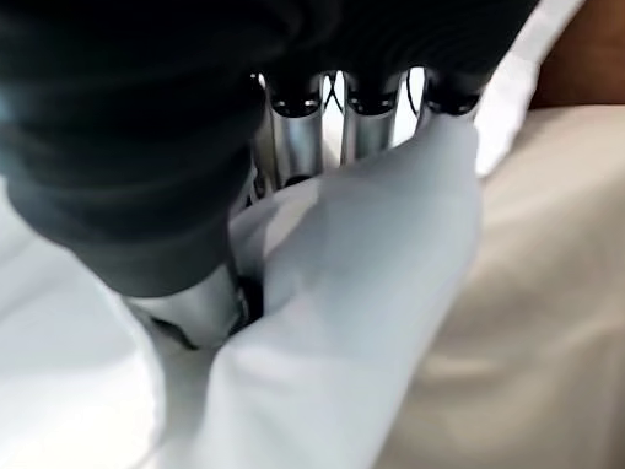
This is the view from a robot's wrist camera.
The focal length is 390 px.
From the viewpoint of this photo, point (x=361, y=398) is 8.5 cm away.
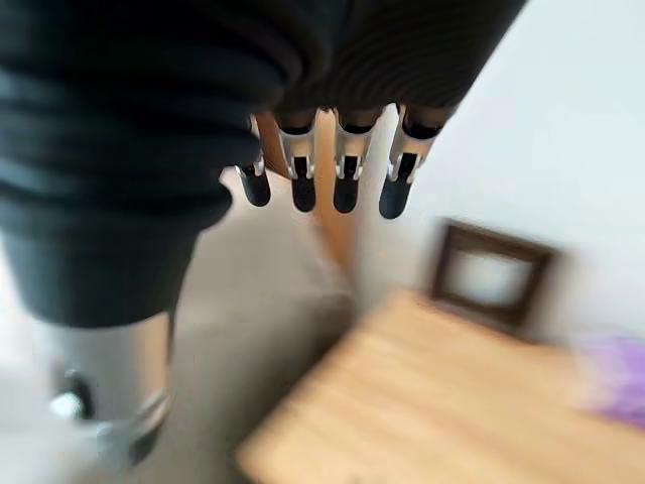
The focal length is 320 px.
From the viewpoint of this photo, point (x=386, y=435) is 37.9 cm away.
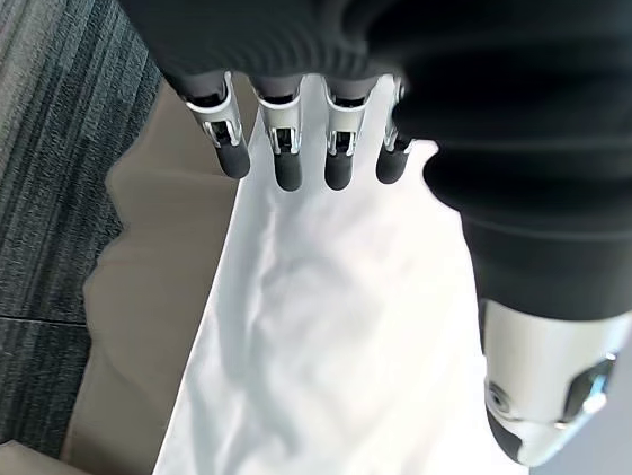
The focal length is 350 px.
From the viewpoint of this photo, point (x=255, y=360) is 22.3 cm away.
